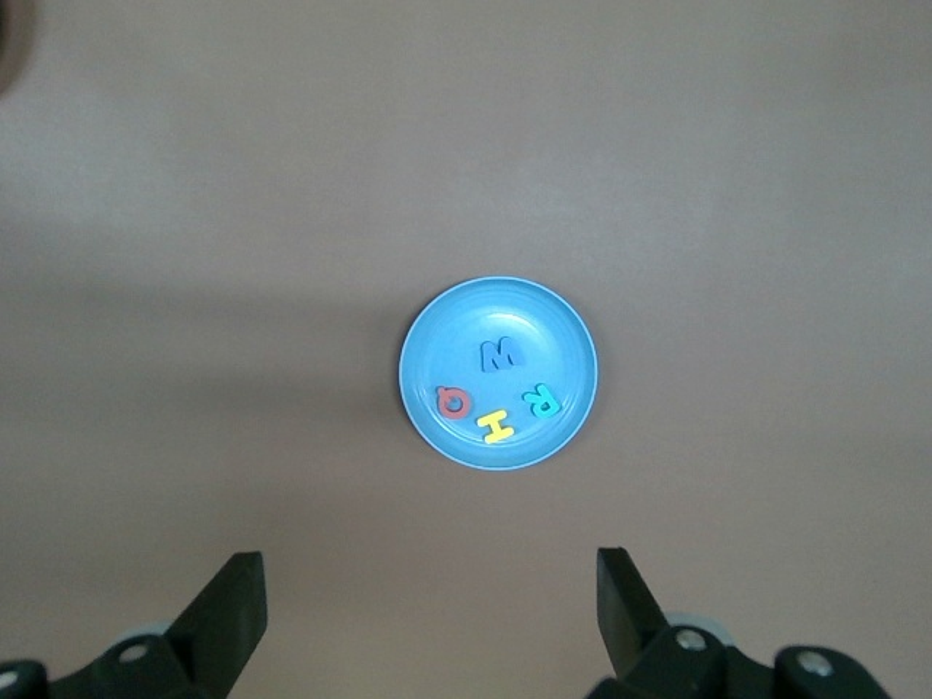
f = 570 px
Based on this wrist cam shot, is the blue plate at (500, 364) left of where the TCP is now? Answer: Nope.
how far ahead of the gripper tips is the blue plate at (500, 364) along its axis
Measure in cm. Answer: 41.4
